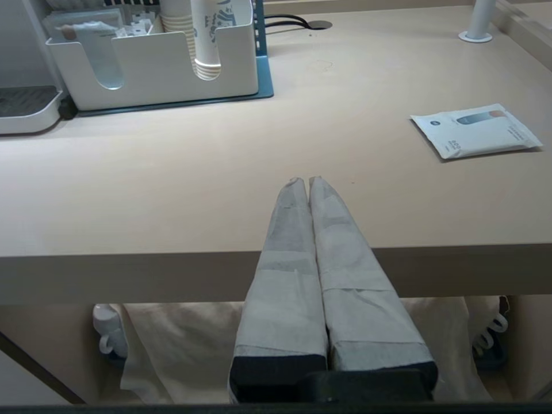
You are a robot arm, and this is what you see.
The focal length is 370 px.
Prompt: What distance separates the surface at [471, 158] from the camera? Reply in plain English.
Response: It's 44.1 cm away.

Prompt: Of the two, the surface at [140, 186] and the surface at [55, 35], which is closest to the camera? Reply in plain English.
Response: the surface at [140, 186]

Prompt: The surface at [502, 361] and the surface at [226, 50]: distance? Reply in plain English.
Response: 74.5 cm

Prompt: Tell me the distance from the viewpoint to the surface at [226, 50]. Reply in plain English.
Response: Its depth is about 52.4 cm.

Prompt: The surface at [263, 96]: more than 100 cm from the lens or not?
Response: No

